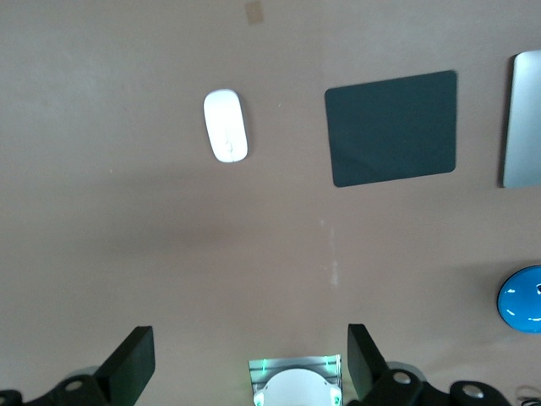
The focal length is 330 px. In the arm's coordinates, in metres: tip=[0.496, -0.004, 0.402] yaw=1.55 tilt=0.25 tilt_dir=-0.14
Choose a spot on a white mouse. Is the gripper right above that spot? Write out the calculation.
White mouse: at (224, 120)
Where the gripper would land: (273, 162)
Offset right in the picture ~ -0.077 m
Offset up in the picture ~ 0.070 m
Picture right, in the arm's axes = (cos(yaw), sin(yaw)) = (cos(1.55), sin(1.55)) = (0.021, 1.000)
Picture up, in the arm's axes = (-sin(yaw), cos(yaw)) = (-1.000, 0.021)
Move = offset right * picture right + offset up * picture up = -0.077 * (0.021, 1.000) + 0.070 * (-1.000, 0.021) = (-0.072, -0.076) m
Goal = tip + move = (0.496, -0.004) + (-0.072, -0.076) = (0.424, -0.080) m
Distance to move = sqrt((-0.072)**2 + (-0.076)**2) = 0.105 m
Lined up (within 0.02 m)? 0.105 >= 0.02, so no
